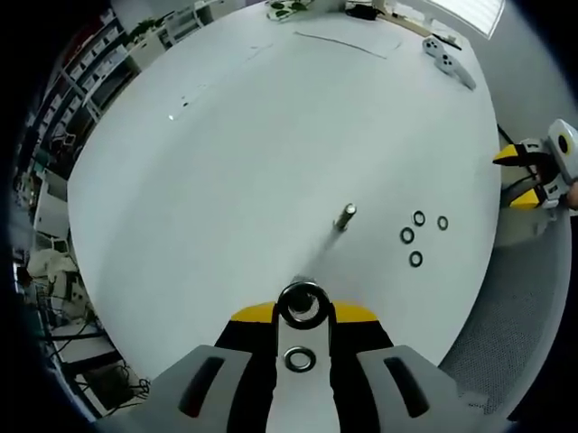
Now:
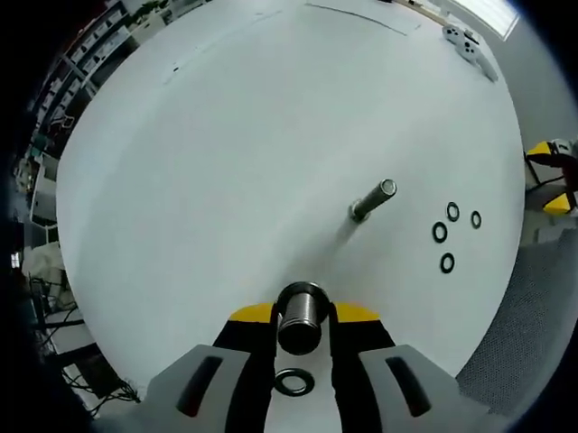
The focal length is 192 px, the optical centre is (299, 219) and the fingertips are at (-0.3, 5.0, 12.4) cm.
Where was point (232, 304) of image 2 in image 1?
[234, 306]
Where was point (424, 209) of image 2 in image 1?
[393, 218]
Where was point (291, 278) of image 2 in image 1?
[286, 281]
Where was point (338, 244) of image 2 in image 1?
[324, 250]
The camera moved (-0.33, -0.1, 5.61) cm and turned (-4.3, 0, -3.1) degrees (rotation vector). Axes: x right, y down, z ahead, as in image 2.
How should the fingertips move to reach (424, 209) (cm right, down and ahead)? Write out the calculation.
Match in image 1: (393, 218)
Lens distortion: too large to triangulate
Estimated depth ~ 14.1 cm
Right of the camera ~ 10.9 cm
Down from the camera ~ -0.9 cm
Offset = (right, down, depth) - fingertips = (10.9, -0.9, 14.1) - (-0.3, 5.0, 12.4) = (11.2, -5.9, 1.7) cm
Between the fingers? no
